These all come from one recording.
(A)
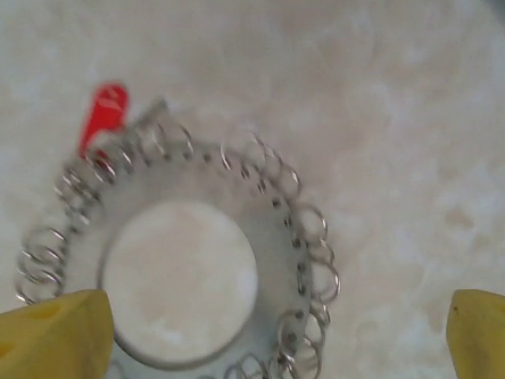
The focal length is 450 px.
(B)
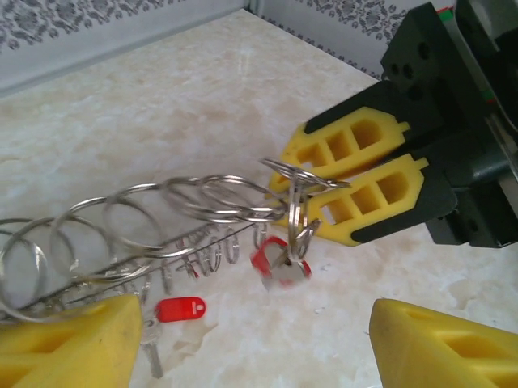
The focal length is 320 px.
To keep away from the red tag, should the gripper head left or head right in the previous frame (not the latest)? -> right
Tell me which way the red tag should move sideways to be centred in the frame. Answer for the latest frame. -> right
